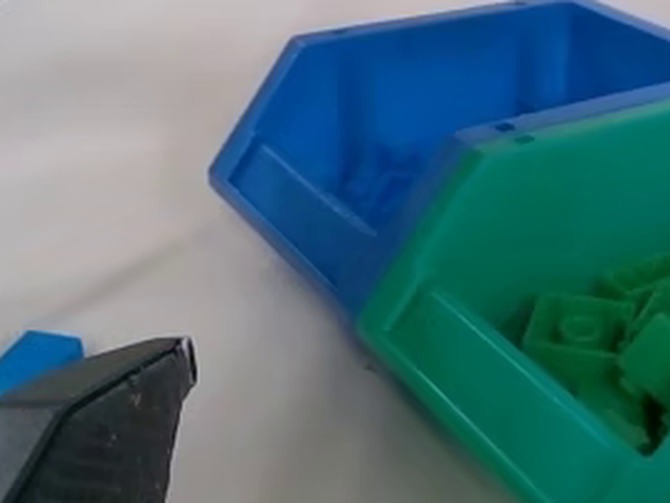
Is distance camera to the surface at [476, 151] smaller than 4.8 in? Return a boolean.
False
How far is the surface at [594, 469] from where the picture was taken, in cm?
21.9 cm.
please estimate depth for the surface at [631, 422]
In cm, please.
25.6 cm.
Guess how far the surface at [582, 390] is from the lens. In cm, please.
27.1 cm.
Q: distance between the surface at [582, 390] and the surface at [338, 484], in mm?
74 mm.
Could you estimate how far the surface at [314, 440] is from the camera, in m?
0.289 m.
